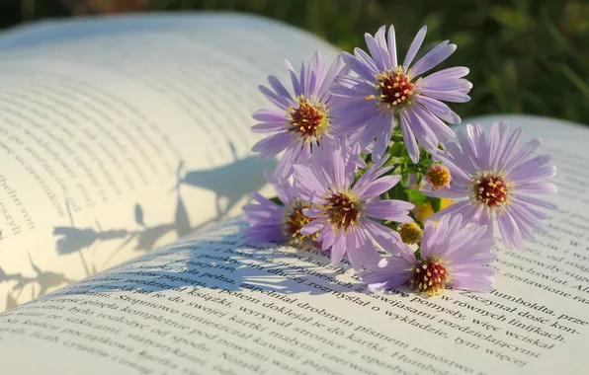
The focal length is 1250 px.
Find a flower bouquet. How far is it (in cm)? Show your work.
Pixel: (394, 171)
Edge pixels: (258, 112), (540, 230)
Size in the image = √((540 - 258)² + (230 - 112)²) = 306 px
Actual size ≈ 7.7 cm
Depth = focal length · actual size / size in the image = 1250 · 7.7 / 306 = 31.5 cm
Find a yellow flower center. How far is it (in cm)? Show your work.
Pixel: (308, 118)
Edge pixels: (291, 107), (326, 131)
Size in the image = √((326 - 291)² + (131 - 107)²) = 42 px
Actual size ≈ 1.1 cm
Depth = focal length · actual size / size in the image = 1250 · 1.1 / 42 = 32.7 cm
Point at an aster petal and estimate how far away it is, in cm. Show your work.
Pixel: (445, 85)
Edge pixels: (416, 84), (471, 86)
Size in the image = √((471 - 416)² + (86 - 84)²) = 55 px
Actual size ≈ 1.4 cm
Depth = focal length · actual size / size in the image = 1250 · 1.4 / 55 = 31.8 cm
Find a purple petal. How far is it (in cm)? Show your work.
Pixel: (389, 210)
Edge pixels: (364, 207), (408, 212)
Size in the image = √((408 - 364)² + (212 - 207)²) = 44 px
Actual size ≈ 1.1 cm
Depth = focal length · actual size / size in the image = 1250 · 1.1 / 44 = 31.2 cm
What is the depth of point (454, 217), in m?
0.31
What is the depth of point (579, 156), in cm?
42.0
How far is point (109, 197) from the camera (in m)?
0.38
